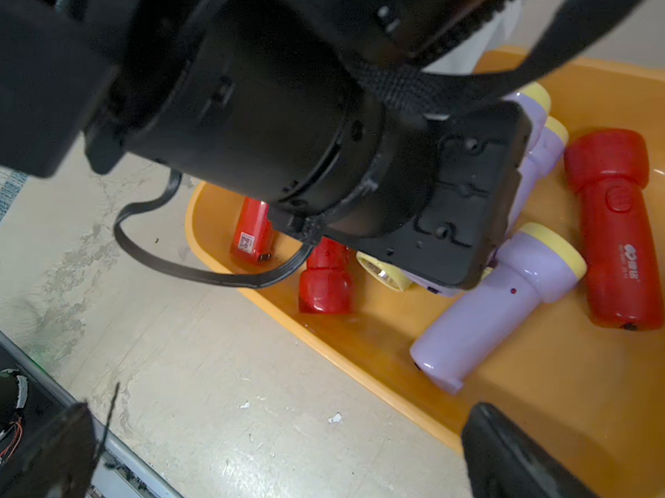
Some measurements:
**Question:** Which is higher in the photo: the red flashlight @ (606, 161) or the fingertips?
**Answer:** the red flashlight @ (606, 161)

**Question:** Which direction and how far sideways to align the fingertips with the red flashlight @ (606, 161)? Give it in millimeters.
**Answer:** 221 millimeters to the right

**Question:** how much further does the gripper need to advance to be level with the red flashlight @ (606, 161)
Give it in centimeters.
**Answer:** 18.8 centimeters

